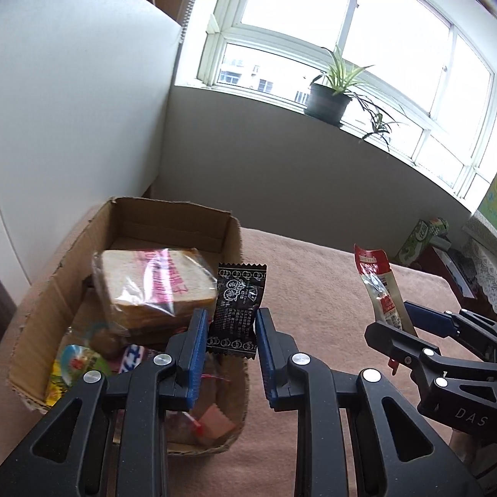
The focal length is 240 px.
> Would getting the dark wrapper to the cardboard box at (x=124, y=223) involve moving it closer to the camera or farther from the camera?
Farther.
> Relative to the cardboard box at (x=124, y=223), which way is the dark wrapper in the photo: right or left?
Right.
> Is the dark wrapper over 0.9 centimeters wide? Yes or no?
Yes.
